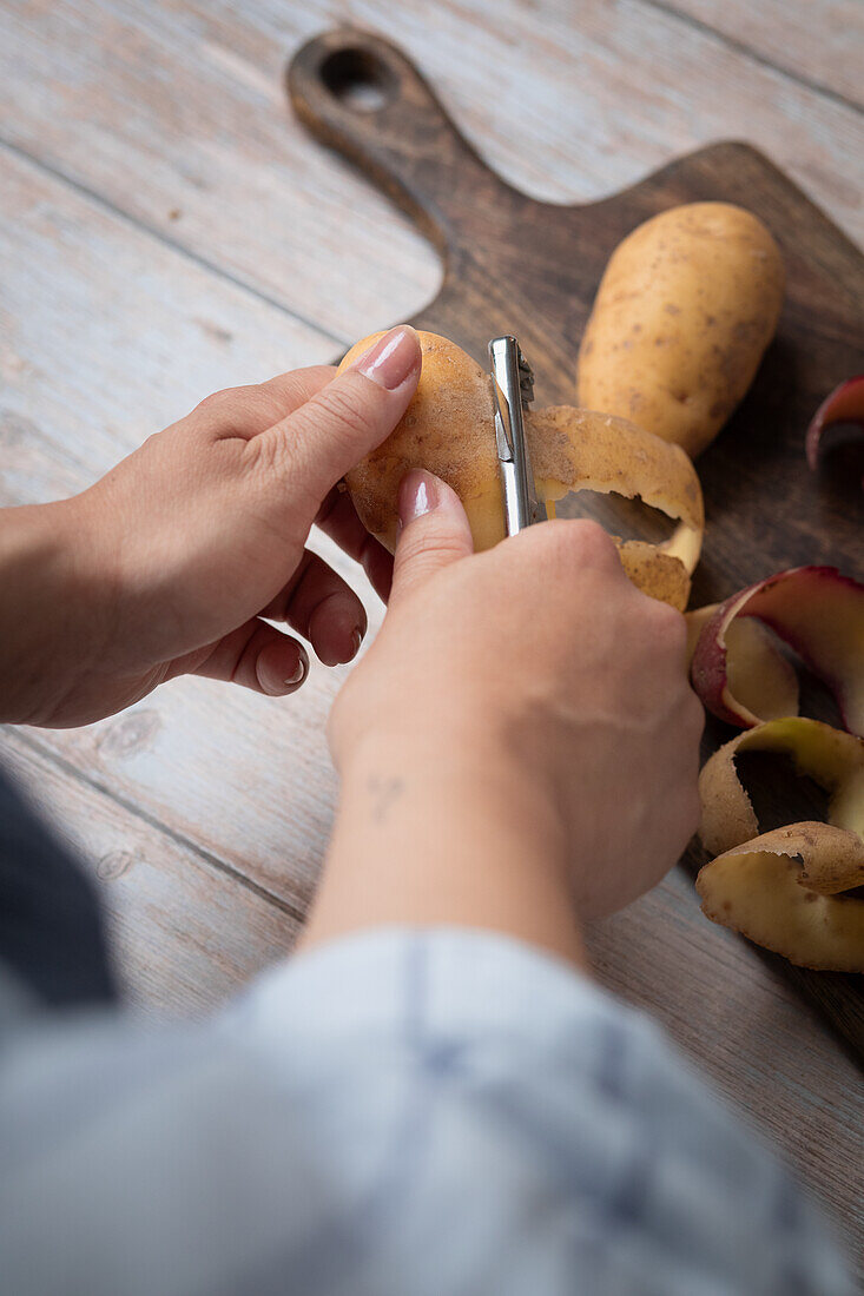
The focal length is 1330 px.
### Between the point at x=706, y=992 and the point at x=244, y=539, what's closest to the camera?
The point at x=244, y=539

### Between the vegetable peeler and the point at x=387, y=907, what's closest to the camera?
The point at x=387, y=907

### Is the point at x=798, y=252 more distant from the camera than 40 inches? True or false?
False

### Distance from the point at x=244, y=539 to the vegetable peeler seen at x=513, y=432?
3.4 inches

